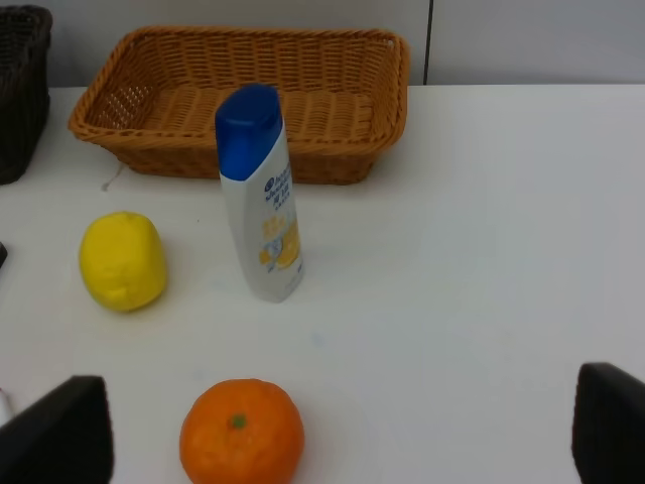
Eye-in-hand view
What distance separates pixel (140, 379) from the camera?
0.436 meters
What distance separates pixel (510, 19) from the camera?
0.613 meters
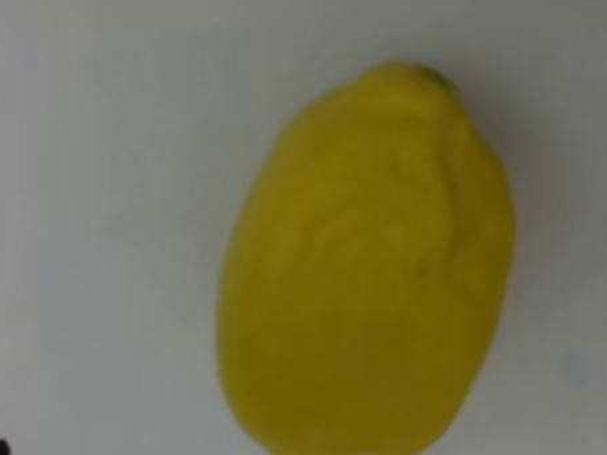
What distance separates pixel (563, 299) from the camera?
0.212 meters
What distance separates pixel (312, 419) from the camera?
0.158 meters
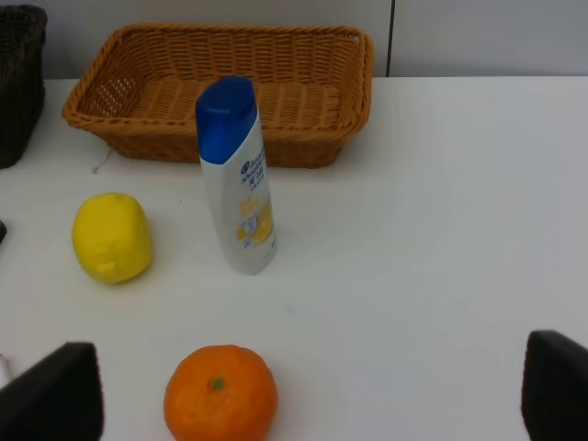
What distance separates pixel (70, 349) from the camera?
0.111 meters
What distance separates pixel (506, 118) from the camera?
0.584 meters
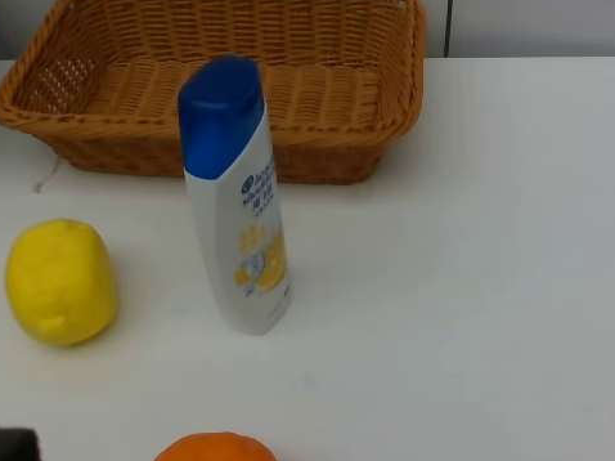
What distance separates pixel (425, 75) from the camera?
0.641 meters
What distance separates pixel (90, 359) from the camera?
0.467 meters
